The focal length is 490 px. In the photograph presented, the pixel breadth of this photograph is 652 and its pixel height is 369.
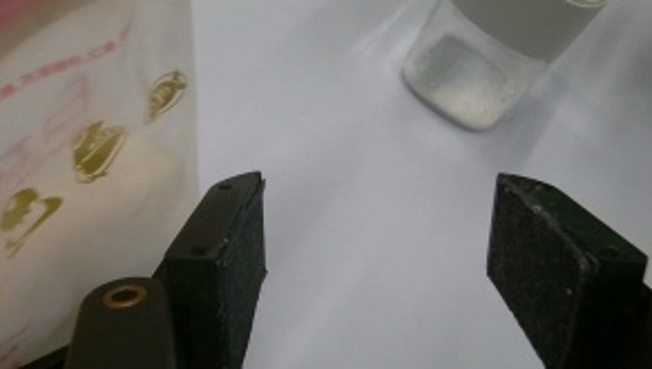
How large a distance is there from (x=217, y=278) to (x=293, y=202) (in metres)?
0.17

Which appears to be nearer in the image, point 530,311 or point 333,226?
point 530,311

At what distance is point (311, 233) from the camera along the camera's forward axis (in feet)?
0.80

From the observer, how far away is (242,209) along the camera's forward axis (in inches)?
3.65

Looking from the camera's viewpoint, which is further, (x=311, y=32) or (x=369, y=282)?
(x=311, y=32)

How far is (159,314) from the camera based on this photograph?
68mm

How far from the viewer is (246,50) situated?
295 millimetres

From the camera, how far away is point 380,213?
0.846 feet

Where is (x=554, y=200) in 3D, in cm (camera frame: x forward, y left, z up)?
(9.1, -4.3, -0.3)

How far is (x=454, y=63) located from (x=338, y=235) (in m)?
0.12

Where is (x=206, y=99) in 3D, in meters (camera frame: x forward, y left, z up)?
(0.270, 0.066, 0.047)

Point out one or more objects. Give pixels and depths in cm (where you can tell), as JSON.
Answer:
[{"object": "pouch", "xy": [3, 126]}, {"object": "jar", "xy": [505, 30], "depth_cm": 24.0}]

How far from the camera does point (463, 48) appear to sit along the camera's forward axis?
10.31 inches

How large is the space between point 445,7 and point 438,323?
6.43 inches

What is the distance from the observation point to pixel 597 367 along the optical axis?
7.6 centimetres

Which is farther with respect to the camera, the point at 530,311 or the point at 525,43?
the point at 525,43

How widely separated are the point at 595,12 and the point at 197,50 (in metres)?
0.21

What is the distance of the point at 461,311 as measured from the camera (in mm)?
239
